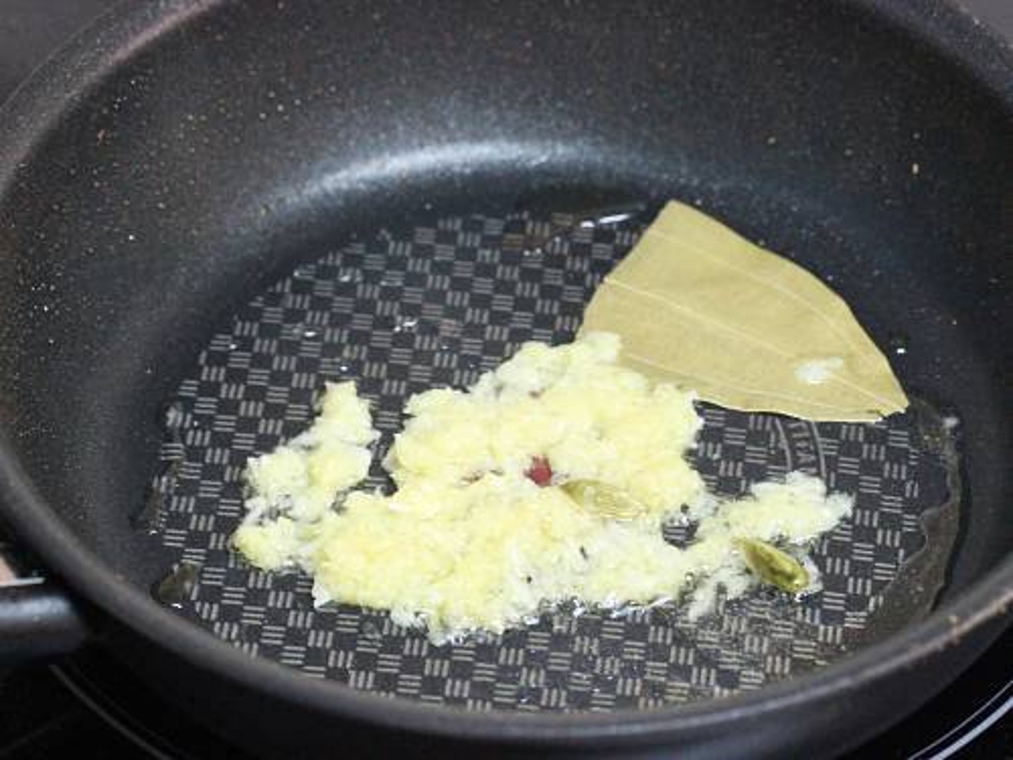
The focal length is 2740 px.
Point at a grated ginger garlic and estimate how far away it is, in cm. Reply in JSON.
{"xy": [513, 497], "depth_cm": 53.9}
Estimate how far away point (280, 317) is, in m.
0.587
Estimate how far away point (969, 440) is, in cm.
56.4
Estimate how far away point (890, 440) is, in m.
0.562
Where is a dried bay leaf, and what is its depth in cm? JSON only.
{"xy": [740, 327], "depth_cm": 58.3}
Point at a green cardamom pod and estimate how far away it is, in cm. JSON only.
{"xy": [772, 566], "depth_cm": 53.1}
